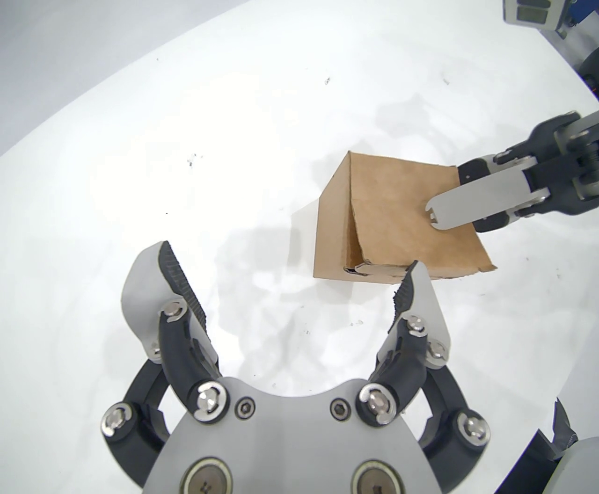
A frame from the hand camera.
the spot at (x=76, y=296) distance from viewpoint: 178 mm
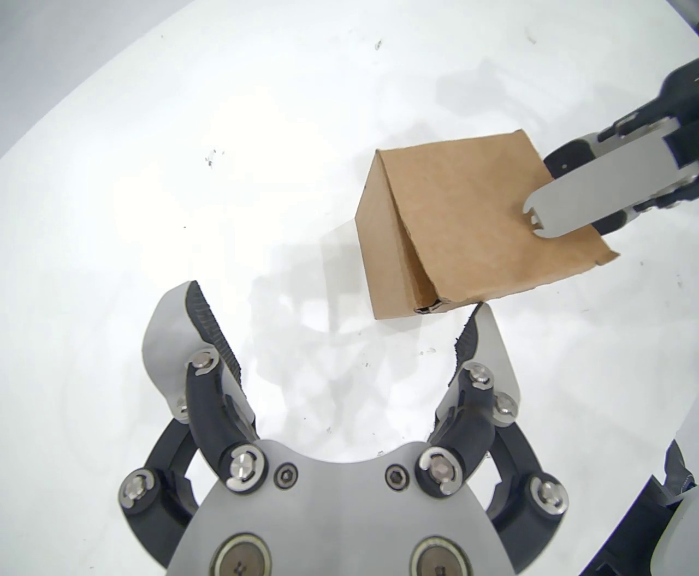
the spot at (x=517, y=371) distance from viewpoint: 197 mm
